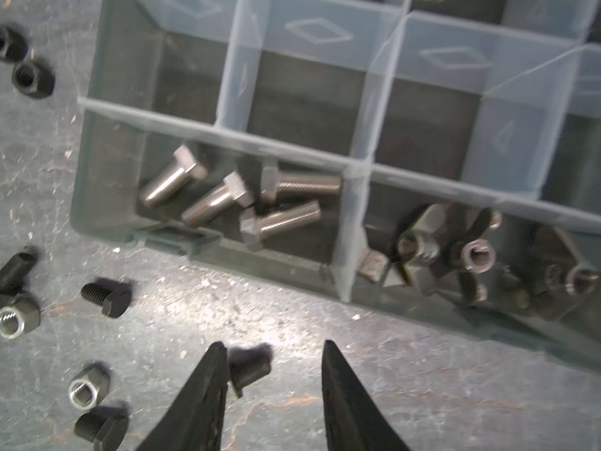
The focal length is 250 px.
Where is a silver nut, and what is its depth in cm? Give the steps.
Pixel: (89, 387)
Edge pixels: (77, 374), (100, 402)
Apparent size = sqrt((100 - 77)^2 + (402 - 374)^2) = 36 px
True size: about 2.6 cm
Distance from the camera = focal length * true size / apparent size = 250 * 2.6 / 36 = 18.1 cm
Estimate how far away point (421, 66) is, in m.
0.145
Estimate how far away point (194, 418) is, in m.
0.062
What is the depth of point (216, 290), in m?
0.186
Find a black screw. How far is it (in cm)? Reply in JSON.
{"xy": [114, 299], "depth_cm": 17.6}
